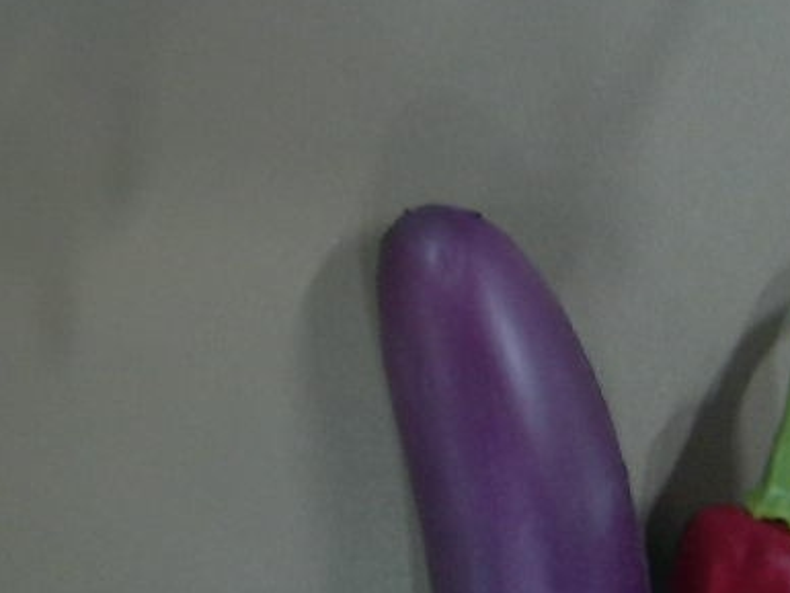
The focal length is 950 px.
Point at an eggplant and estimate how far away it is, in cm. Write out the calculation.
Location: (532, 538)
Edges: (407, 459), (610, 419)
Size in pixels = √((610 − 407)² + (459 − 419)²) = 207 px
Real size ≈ 3.9 cm
Distance = focal length × real size / size in pixels = 950 × 3.9 / 207 = 17.9 cm
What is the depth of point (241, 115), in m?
0.211
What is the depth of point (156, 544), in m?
0.214
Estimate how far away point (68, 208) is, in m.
0.214
